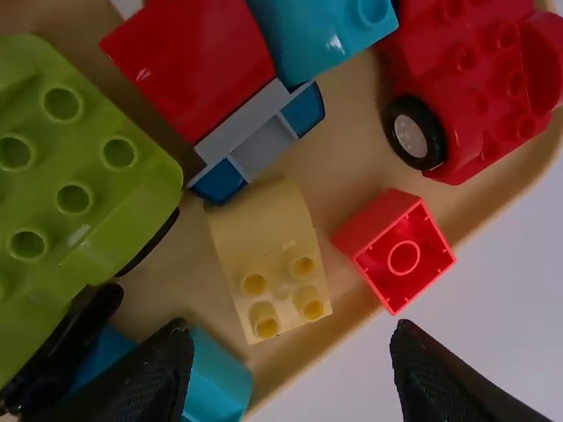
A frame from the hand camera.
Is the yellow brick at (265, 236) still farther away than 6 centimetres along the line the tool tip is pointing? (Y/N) N
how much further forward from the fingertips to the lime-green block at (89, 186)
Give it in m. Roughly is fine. About 0.01 metres
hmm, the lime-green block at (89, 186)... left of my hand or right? Left
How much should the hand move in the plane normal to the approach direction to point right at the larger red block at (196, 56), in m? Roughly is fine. Left by 0.02 metres / up by 0.07 metres
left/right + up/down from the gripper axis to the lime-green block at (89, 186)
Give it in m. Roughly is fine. Left by 0.05 metres / up by 0.04 metres
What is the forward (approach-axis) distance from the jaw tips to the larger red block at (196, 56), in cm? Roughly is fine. About 2 centimetres
